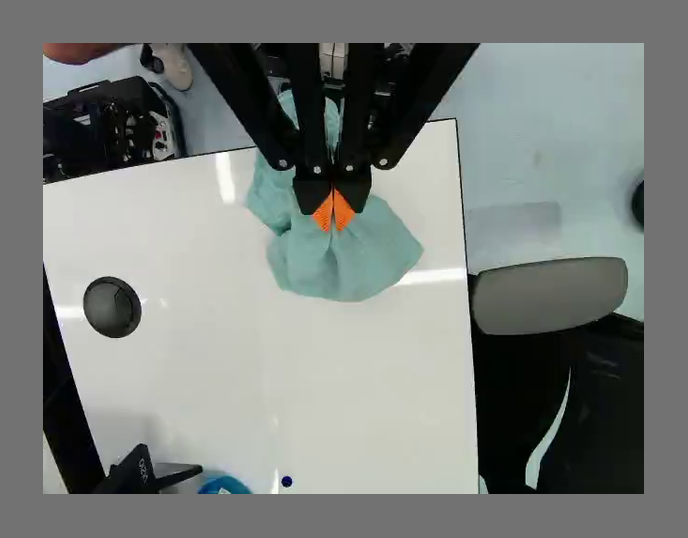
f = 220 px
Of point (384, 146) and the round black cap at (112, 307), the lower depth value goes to point (384, 146).
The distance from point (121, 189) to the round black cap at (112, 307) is 16.7 cm.
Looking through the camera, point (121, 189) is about 30.1 cm away.
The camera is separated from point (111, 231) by 30.6 cm.
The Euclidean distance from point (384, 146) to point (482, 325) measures 30.8 cm.
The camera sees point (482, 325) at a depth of 31.5 cm.
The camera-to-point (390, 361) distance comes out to 31.9 cm.
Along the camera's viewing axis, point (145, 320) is 31.8 cm out.
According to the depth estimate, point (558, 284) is 29.8 cm from the camera.
